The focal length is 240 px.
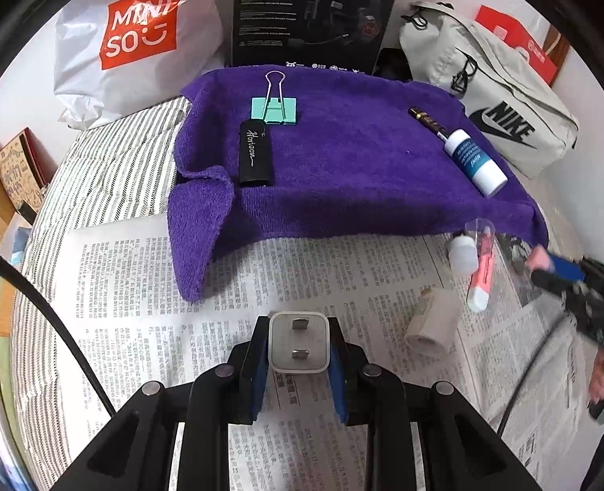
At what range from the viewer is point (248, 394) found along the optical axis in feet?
0.216

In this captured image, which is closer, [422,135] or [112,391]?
[112,391]

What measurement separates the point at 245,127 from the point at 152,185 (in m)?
0.090

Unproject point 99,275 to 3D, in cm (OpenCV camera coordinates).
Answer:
(-13.4, 1.7, 11.9)

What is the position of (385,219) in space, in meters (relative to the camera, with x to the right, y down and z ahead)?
(0.053, -0.017, 0.147)

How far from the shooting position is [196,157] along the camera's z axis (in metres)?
0.138

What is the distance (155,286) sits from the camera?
0.404ft

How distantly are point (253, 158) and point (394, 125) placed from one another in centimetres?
17.6

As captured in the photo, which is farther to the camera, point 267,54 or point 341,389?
point 267,54

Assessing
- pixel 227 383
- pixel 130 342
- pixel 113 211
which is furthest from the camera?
pixel 113 211

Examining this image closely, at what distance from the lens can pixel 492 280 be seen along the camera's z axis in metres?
0.159

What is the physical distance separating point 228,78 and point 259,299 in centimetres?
23.5

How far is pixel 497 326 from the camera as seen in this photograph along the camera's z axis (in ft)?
0.449

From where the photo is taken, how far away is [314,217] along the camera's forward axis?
137 millimetres

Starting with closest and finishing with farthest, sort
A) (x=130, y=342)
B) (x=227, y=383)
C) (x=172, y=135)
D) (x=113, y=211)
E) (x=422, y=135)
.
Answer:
(x=227, y=383) → (x=130, y=342) → (x=113, y=211) → (x=172, y=135) → (x=422, y=135)

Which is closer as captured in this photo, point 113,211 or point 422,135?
point 113,211

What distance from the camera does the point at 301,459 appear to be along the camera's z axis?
86 millimetres

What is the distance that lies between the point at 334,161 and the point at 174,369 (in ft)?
0.599

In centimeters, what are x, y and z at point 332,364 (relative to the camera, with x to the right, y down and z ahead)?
(1.3, 4.8, 9.0)

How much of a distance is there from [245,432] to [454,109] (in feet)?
1.352

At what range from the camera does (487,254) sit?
156 mm

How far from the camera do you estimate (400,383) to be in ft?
0.218
